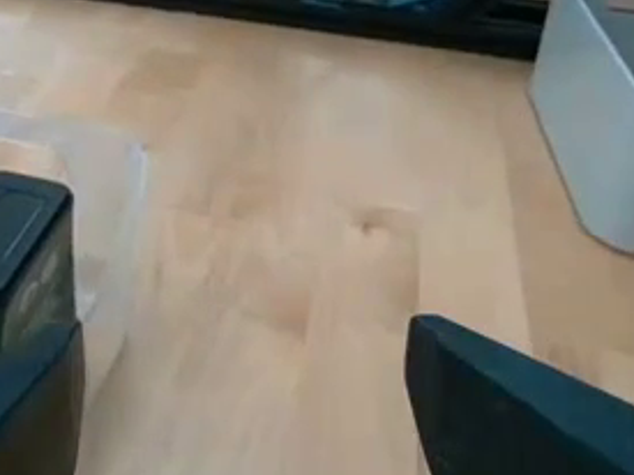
<question>Give me the range from the camera to the point at (298, 139).</question>
<answer>~17 inches</answer>
<question>Estimate, in the real 3D scene, the distance from the point at (404, 409) to the point at (457, 340).</question>
<answer>~8 inches</answer>
<question>how far away is the point at (457, 340) from the camera in this shot</question>
<answer>~4 inches</answer>
<question>How far back from the lens is the point at (12, 293)?</question>
<answer>~8 inches</answer>
<question>Let me know the depth of the point at (404, 409).</question>
<answer>~12 inches</answer>
<question>How far into the scene is the point at (427, 107), counting from the camera?</question>
<answer>~19 inches</answer>
<question>What's the straight distance from the point at (427, 107) over to the point at (12, 293)?</question>
<answer>~13 inches</answer>
<question>how far away is the point at (111, 264) from the camera in this shot</question>
<answer>~13 inches</answer>
